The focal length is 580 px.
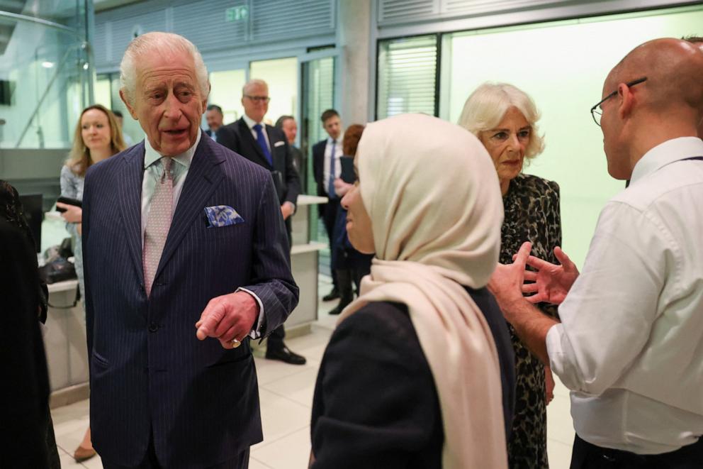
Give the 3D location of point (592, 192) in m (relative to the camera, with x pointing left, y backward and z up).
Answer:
(-2.26, -5.49, 0.39)

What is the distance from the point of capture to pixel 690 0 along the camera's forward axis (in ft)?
15.5

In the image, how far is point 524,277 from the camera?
146 cm

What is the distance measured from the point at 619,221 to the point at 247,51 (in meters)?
8.25

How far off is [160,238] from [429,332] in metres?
0.91

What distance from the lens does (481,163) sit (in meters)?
0.97

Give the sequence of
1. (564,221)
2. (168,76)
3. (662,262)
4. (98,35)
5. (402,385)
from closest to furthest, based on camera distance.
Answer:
(402,385) < (662,262) < (168,76) < (564,221) < (98,35)

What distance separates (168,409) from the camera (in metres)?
1.47

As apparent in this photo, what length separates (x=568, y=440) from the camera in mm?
3340

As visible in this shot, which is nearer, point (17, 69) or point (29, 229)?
point (29, 229)

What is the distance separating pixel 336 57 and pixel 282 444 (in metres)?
5.17

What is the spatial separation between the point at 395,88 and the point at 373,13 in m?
0.93

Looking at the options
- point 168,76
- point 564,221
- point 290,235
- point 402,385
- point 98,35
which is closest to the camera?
point 402,385

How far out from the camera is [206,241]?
1.51 meters

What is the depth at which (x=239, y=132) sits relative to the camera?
4.46 m

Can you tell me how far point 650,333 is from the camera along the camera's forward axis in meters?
1.21

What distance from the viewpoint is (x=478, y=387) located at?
3.08 feet

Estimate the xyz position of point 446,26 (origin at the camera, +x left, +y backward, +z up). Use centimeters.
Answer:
(-103, -637, 227)

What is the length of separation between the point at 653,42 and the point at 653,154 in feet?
0.92

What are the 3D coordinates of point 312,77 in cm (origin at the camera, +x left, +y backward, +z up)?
(52, -770, 207)

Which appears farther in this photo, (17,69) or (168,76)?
(17,69)

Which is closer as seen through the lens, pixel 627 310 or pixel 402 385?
pixel 402 385

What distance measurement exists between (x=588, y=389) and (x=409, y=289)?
0.58 metres
